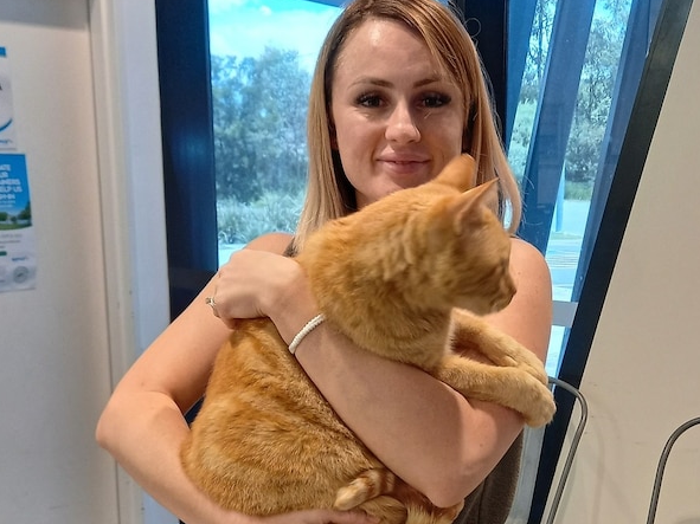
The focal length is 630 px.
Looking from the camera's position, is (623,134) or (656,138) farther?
(623,134)

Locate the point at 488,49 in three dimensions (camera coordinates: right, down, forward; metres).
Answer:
(0.60, -0.92, 2.68)

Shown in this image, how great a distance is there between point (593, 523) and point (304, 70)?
2187 millimetres

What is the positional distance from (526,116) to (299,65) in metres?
1.03

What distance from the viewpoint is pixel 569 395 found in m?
2.26

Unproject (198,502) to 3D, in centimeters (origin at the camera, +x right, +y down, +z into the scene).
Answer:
(-22, 34, 92)

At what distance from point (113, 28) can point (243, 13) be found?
56cm

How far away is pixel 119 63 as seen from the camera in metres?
2.33

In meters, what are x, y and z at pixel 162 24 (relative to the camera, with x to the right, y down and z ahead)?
(-0.71, -0.91, 2.46)

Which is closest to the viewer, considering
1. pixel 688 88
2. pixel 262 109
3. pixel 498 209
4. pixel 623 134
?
pixel 498 209

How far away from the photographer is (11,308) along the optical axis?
2.43 metres

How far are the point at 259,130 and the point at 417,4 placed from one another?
5.73 feet

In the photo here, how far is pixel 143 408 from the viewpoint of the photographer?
1.08 m

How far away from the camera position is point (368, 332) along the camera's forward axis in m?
0.84

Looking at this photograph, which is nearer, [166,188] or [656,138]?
[656,138]

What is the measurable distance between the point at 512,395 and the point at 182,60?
2.11 meters

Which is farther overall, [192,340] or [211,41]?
[211,41]

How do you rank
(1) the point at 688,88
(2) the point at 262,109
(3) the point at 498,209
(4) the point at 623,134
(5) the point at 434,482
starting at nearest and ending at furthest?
(5) the point at 434,482
(3) the point at 498,209
(1) the point at 688,88
(4) the point at 623,134
(2) the point at 262,109

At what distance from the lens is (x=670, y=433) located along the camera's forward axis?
1.94 metres

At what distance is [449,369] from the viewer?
87 centimetres

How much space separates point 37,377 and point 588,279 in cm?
210

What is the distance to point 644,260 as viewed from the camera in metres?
1.95

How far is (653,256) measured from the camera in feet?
6.33
